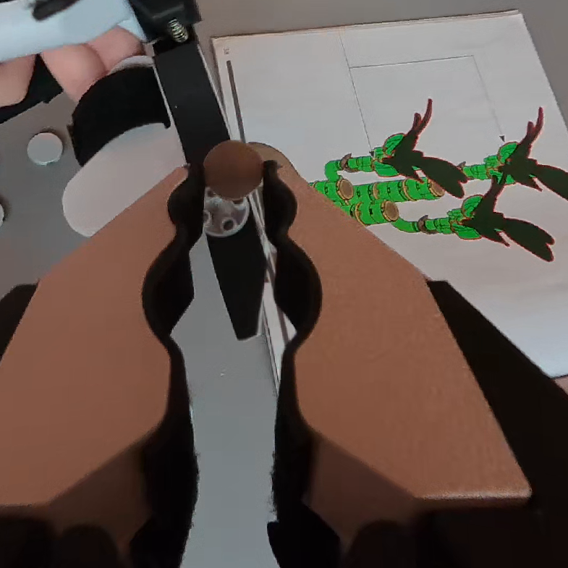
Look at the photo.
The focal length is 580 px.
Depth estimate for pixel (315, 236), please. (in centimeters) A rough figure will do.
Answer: 11 centimeters.
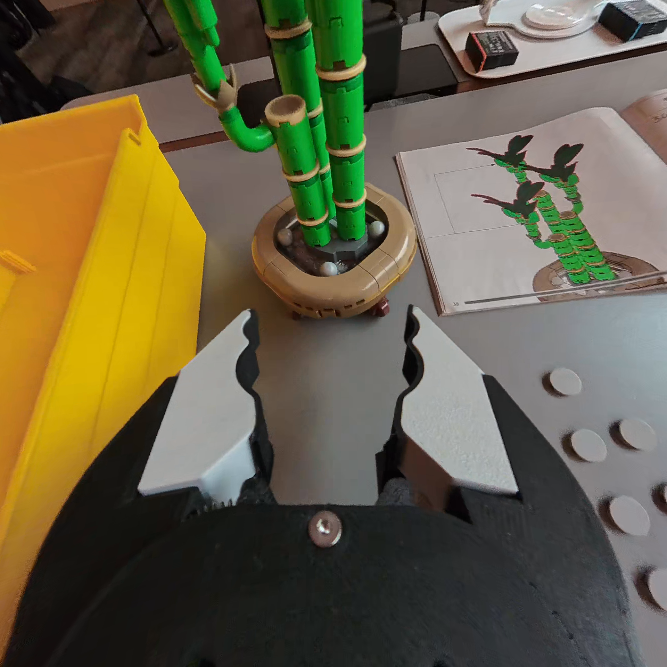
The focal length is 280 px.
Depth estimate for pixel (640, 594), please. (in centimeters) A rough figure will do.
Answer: 12 centimeters.
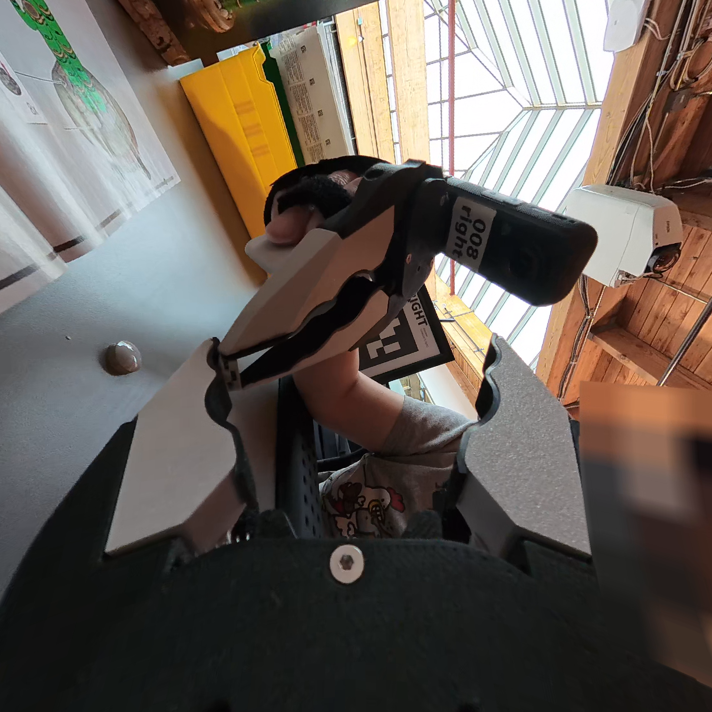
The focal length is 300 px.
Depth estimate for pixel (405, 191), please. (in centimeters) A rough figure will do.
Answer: 15 centimeters.
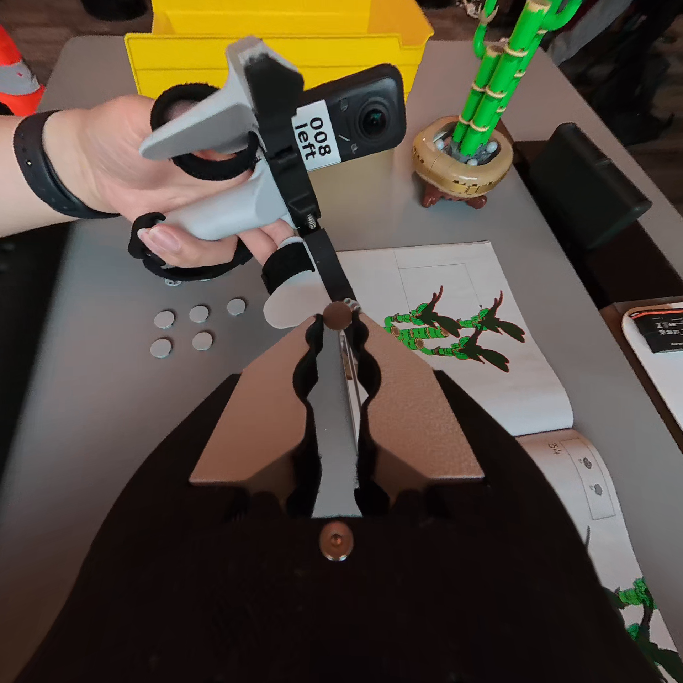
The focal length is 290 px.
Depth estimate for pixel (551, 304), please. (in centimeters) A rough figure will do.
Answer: 28 centimeters.
